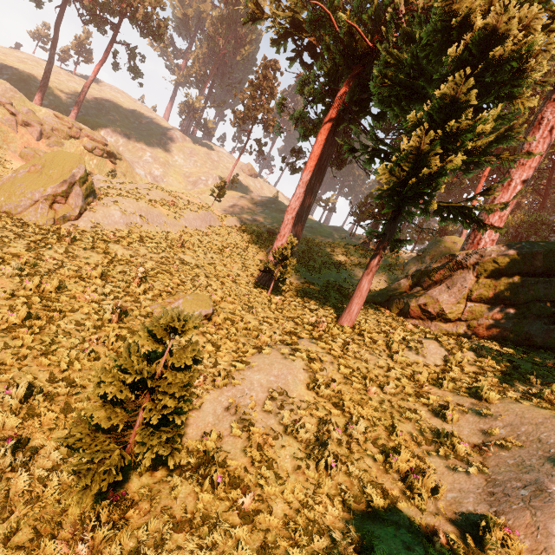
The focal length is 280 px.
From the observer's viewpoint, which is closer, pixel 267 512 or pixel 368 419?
pixel 267 512

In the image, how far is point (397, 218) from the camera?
13016 millimetres

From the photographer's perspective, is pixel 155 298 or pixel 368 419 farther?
pixel 155 298

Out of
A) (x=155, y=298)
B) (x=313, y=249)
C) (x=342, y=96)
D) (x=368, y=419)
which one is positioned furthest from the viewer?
(x=313, y=249)

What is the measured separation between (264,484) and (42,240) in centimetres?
1414

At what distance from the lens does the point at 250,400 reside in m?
7.46

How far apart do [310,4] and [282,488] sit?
2553 cm

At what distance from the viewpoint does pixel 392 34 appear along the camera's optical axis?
1552 cm

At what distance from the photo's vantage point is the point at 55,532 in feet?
13.6

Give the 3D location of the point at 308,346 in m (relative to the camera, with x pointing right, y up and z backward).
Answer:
(1.10, -2.46, -9.92)

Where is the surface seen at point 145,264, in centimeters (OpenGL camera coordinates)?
(-696, 66, -1461)

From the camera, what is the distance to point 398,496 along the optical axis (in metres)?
5.43

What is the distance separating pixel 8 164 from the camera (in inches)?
926

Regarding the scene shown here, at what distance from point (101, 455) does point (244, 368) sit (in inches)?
177

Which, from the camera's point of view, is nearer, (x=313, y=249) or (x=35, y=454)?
(x=35, y=454)

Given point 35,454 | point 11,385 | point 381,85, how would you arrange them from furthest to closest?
point 381,85
point 11,385
point 35,454

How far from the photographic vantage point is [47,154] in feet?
58.7

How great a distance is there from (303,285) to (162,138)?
59.1m

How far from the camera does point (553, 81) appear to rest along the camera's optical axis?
36.6 feet

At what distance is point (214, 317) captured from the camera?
1073cm

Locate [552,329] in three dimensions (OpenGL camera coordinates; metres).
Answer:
(12.66, -2.37, -12.76)

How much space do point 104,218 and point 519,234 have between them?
5391 cm

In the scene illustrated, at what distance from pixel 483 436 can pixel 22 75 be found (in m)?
74.9
